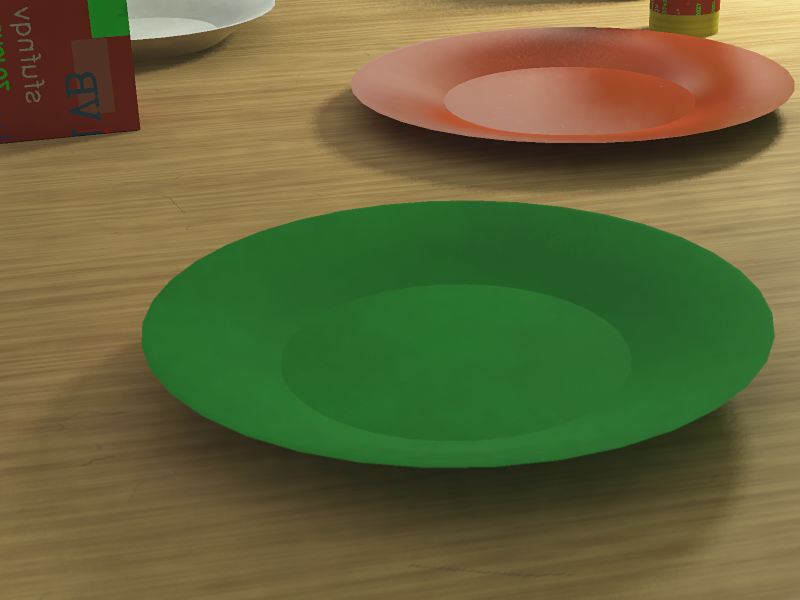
| distance from camera to the plate seen at (457, 334) (cm) | 49 |
| depth to pixel (43, 505) (cm) | 40 |
| straight-line distance the plate seen at (457, 334) to pixel (424, 87) (cm) | 31 |
| nearest pick (pixel (567, 21), pixel (424, 87)) | pixel (424, 87) |
